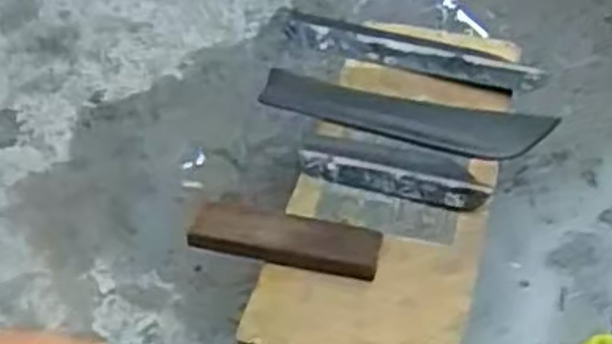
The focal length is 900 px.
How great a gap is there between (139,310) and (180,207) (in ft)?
0.490

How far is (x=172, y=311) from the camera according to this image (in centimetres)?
96.3

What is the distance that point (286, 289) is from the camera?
29.35 inches

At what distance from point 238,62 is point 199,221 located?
48.7cm

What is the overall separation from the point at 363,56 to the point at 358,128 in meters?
0.110

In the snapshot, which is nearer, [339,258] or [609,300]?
[339,258]

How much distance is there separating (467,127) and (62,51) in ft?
2.143

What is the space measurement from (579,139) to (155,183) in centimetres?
51.6

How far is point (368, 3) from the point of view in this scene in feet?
4.281

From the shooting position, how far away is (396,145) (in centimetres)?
85.6

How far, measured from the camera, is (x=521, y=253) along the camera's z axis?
982mm

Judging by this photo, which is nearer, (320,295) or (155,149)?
(320,295)

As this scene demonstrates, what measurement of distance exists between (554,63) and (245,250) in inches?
23.20

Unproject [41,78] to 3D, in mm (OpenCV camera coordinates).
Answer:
(-344, -122, 1213)

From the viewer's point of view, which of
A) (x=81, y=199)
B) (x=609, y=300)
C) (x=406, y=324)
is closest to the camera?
(x=406, y=324)

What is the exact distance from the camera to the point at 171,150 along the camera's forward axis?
3.658 ft

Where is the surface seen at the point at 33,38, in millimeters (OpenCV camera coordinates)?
(-376, -184, 1290)

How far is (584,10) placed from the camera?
4.072ft

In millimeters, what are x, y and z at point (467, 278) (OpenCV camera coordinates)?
(137, 90, 757)

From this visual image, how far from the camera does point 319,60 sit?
97.6 centimetres

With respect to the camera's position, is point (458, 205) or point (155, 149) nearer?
point (458, 205)

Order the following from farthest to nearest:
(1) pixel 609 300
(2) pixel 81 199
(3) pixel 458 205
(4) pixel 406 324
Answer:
(2) pixel 81 199
(1) pixel 609 300
(3) pixel 458 205
(4) pixel 406 324

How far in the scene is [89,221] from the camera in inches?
41.14
